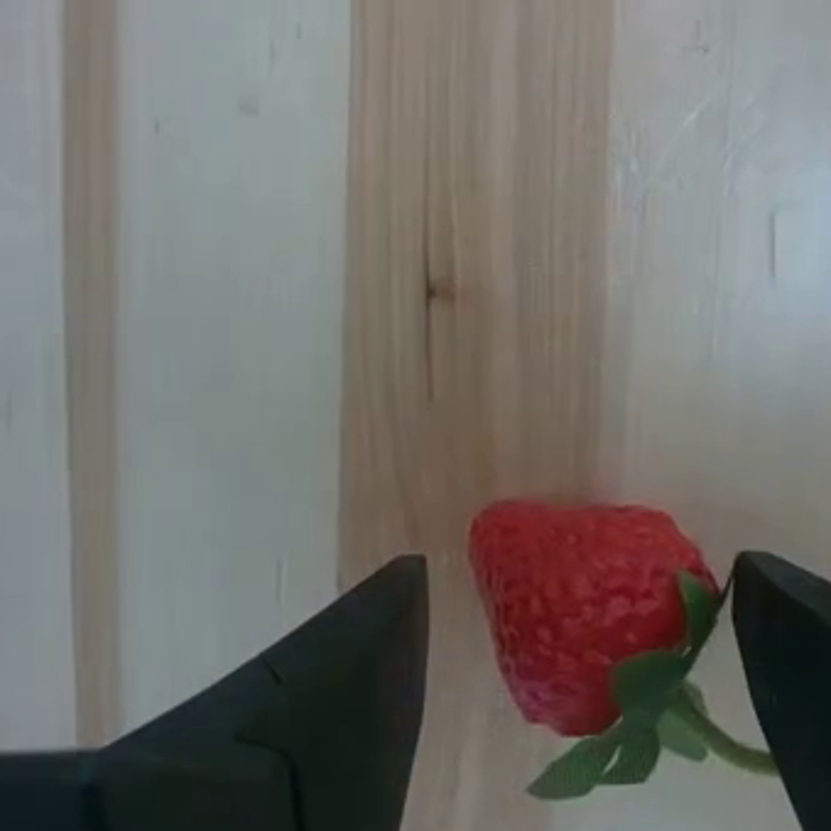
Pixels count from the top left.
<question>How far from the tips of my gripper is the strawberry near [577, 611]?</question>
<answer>0.7 cm</answer>
